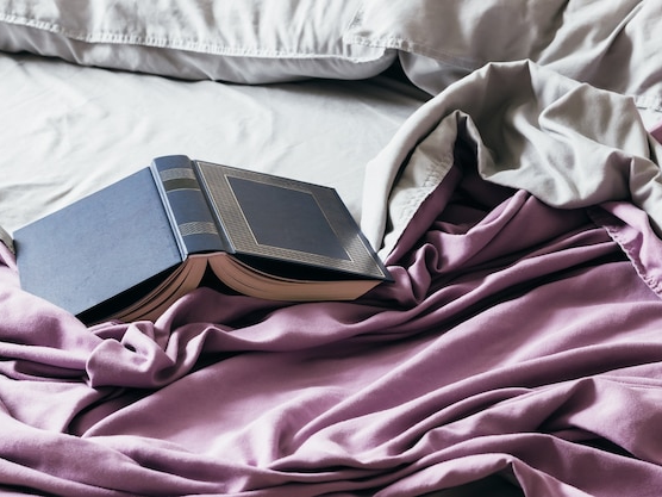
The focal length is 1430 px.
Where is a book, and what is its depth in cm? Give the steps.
Location: (195, 241)
Edges: (17, 252), (363, 237)
Apparent size = sqrt((363 - 17)^2 + (252 - 237)^2) = 346 px
Physical size: about 28.7 cm
Depth = focal length * physical size / apparent size = 1430 * 28.7 / 346 = 118.6 cm
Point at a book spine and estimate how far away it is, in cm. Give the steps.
Location: (186, 205)
Edges: (166, 156), (206, 252)
Apparent size = sqrt((206 - 166)^2 + (252 - 156)^2) = 104 px
Physical size: about 8.6 cm
Depth = focal length * physical size / apparent size = 1430 * 8.6 / 104 = 118.2 cm
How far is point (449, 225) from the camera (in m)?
1.258
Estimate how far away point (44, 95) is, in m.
1.532
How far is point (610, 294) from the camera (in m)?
1.201
